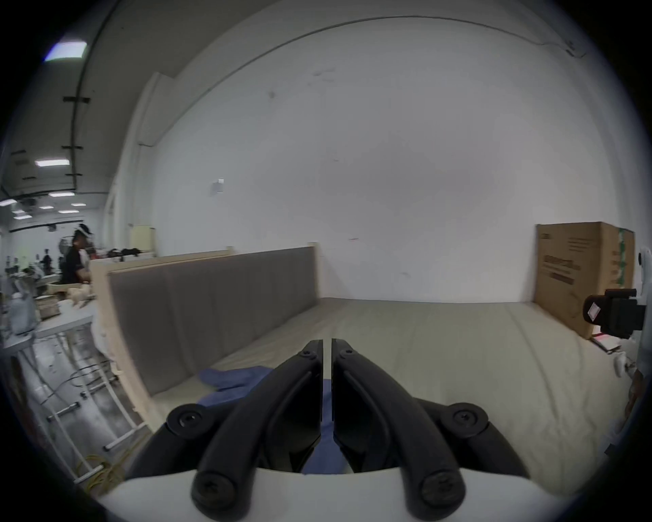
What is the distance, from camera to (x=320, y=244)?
1310mm

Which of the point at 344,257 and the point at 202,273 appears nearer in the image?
the point at 202,273

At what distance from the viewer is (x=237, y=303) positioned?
66.1cm

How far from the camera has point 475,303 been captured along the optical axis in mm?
912

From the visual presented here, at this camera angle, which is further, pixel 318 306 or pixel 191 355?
pixel 318 306

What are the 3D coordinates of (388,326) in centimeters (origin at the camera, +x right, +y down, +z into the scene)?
(27.6, 28.6, 80.3)

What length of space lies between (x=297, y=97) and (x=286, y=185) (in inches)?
32.48

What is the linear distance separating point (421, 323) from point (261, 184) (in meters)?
1.484

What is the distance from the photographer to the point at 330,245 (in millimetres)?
1283

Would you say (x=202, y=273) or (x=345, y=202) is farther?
(x=345, y=202)

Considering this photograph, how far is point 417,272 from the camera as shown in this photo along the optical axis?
108.3 centimetres

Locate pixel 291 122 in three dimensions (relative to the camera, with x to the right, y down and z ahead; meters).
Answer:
(-0.281, -1.121, 1.273)

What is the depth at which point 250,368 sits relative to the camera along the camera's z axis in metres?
0.509

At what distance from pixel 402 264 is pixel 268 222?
1027 millimetres

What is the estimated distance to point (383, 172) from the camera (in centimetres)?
108.5

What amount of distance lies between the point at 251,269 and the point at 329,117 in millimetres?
1202

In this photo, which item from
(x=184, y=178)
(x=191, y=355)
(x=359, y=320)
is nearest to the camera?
(x=191, y=355)

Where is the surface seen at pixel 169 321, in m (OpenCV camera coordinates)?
(-0.442, 0.169, 0.413)

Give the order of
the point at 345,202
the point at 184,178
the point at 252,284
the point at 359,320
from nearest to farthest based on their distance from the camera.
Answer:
the point at 252,284 → the point at 359,320 → the point at 345,202 → the point at 184,178

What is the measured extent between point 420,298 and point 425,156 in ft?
2.886

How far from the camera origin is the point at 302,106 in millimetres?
1219

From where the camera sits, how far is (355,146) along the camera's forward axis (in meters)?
1.125

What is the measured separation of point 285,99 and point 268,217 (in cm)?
108.2
